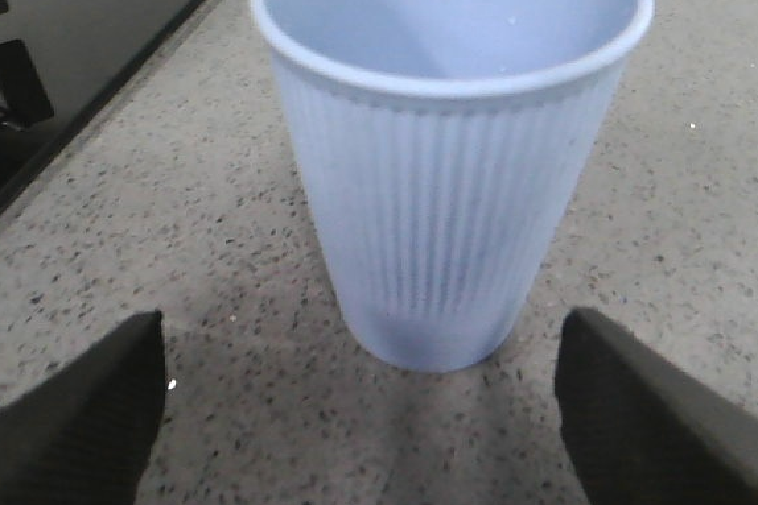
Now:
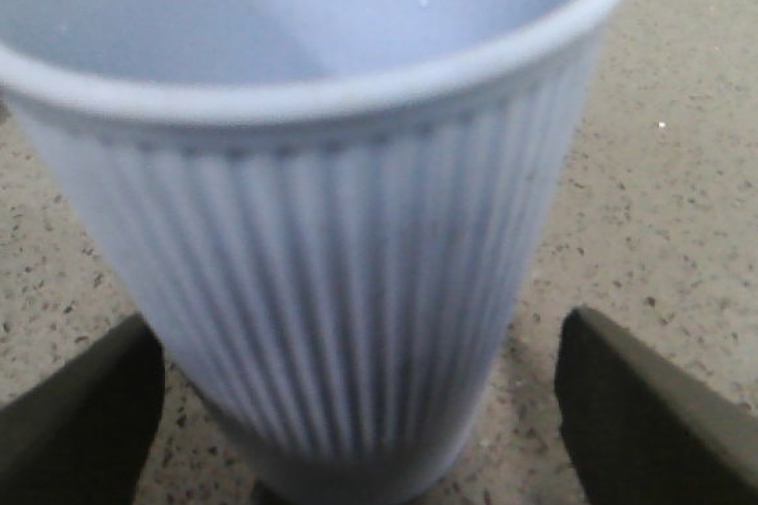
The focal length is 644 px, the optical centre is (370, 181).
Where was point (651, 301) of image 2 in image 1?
[660, 258]
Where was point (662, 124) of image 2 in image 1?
[693, 125]
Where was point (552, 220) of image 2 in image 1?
[588, 194]
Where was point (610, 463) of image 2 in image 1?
on the gripper
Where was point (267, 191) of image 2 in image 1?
[410, 130]
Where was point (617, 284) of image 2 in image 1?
[635, 243]
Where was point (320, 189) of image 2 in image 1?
[438, 131]
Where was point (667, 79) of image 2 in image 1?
[704, 88]
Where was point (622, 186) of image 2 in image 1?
[651, 171]
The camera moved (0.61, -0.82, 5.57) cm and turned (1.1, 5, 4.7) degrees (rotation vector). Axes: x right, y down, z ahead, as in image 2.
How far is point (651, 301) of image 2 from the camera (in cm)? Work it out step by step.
In image 1: (660, 258)
Lens distortion: small
Without the rotation = (660, 258) rotated by (-1.1, -5, -4.7) degrees = (601, 247)
Shift in y = 247 - 301 = -54 px
Pixels from centre = 247 - 181 = 66 px
Depth = (focal length * move down - pixels from centre * move ahead) / shift = (644 * (-0.82) - 66 * 5.57) / (-54) = (-528.08 - 367.62) / (-54) = -895.7 / (-54) = 16.6 cm
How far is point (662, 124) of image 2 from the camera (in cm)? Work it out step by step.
In image 1: (693, 125)
Lens distortion: small
Without the rotation = (693, 125) rotated by (-1.1, -5, -4.7) degrees = (620, 116)
Shift in x = 620 - 662 = -42 px
Pixels from centre = 620 - 370 = 250 px
Depth = (focal length * move right - pixels from centre * move ahead) / shift = (644 * 0.61 - 250 * 5.57) / (-42) = (392.84 - 1392.5) / (-42) = -999.66 / (-42) = 23.8 cm
